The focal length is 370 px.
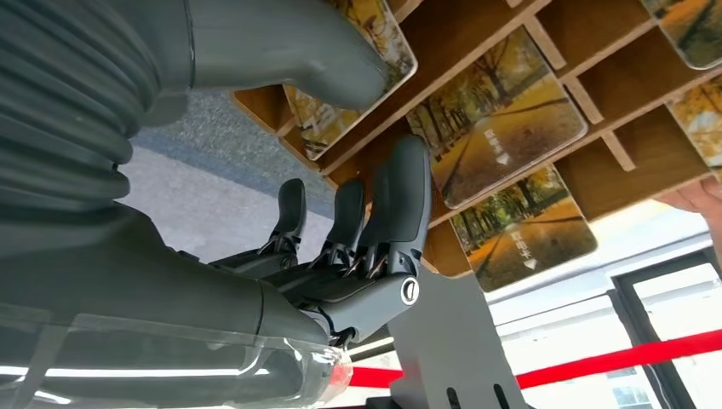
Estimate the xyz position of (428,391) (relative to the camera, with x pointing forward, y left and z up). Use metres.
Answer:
(0.547, -0.103, -0.273)

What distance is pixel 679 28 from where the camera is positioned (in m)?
0.086

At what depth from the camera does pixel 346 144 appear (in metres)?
0.132

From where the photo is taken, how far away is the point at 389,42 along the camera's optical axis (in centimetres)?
9.8

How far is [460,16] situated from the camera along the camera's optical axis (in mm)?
109

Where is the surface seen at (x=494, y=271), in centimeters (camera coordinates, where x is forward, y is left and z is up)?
(14.6, -5.4, -2.5)

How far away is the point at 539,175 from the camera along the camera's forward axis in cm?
13.6

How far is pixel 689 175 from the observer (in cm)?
11.3

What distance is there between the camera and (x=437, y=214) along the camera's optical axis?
0.474 feet

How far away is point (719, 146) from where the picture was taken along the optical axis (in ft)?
0.349

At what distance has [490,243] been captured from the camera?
0.148 meters
